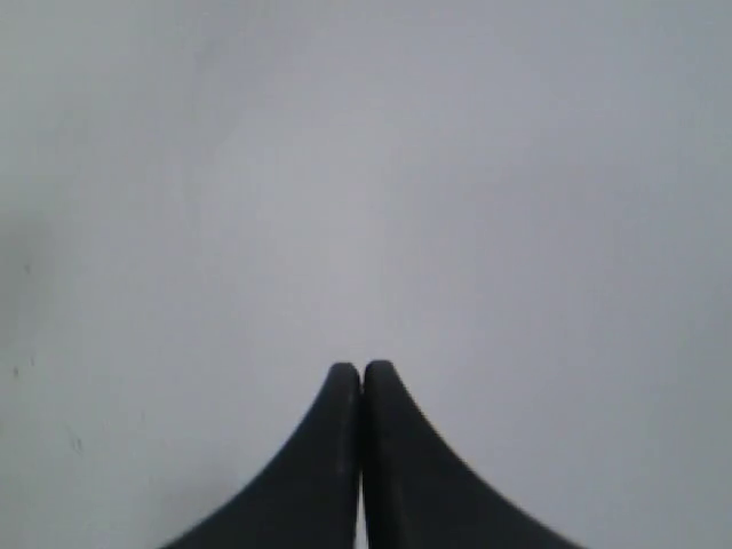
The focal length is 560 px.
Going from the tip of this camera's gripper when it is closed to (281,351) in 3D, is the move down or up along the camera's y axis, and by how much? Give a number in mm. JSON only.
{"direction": "down", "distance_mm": 34}

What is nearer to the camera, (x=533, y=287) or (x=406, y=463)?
(x=406, y=463)

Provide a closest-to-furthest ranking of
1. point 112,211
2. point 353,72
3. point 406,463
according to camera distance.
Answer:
1. point 406,463
2. point 112,211
3. point 353,72

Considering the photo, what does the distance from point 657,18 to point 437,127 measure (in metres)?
0.181

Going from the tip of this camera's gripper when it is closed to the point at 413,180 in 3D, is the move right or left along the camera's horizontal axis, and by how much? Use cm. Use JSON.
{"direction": "right", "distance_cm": 3.4}

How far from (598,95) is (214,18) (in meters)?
0.275

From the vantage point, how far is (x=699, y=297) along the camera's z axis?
38.0 cm

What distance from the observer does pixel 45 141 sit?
0.376m

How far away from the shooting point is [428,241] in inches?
14.92

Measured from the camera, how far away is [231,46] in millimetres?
395

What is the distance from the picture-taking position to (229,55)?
394 mm

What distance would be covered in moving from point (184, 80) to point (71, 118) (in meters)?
0.078

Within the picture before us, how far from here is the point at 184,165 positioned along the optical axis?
1.242 feet

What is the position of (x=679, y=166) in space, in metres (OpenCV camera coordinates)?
(0.219, -0.058, 0.394)

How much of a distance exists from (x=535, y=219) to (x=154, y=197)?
256 mm

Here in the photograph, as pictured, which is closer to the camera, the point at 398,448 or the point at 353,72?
the point at 398,448

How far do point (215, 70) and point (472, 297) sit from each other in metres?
0.235

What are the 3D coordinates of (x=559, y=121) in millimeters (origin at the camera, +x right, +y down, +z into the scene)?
(137, -89, 397)

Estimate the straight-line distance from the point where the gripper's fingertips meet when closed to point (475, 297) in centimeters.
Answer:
26.4

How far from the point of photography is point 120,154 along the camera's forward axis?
377 millimetres

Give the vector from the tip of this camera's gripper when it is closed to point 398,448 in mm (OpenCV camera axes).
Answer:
(6, -3, -38)

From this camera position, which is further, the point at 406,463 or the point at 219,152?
the point at 219,152

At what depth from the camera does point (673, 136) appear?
39.8 centimetres

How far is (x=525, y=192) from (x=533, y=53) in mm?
103

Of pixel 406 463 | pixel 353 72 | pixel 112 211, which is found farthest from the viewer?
pixel 353 72

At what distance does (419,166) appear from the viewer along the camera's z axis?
0.388 m

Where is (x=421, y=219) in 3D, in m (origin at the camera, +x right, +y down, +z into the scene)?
(0.039, -0.021, 0.381)
